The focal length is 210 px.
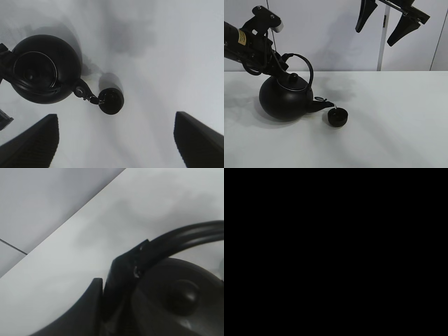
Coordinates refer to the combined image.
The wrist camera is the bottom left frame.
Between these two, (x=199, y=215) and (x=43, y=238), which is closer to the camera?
(x=199, y=215)

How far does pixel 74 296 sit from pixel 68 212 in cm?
15.5

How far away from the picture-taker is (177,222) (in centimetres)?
31.4

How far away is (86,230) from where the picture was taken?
35.2 centimetres

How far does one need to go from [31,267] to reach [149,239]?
196 millimetres

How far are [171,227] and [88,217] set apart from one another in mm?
139

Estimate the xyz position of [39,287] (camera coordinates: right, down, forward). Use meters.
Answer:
(-0.115, 0.052, 0.329)

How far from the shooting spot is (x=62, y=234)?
1.184 feet

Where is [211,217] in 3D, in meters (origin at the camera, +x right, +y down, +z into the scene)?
(0.138, -0.050, 0.302)

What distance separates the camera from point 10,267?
36.9 cm

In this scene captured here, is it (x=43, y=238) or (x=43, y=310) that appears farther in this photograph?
(x=43, y=238)

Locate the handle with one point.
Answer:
(182, 236)

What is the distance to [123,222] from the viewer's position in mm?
339

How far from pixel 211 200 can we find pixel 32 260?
0.296m

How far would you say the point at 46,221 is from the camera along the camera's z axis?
1.171 ft

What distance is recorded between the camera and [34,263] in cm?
35.1

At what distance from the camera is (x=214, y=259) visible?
0.276 meters
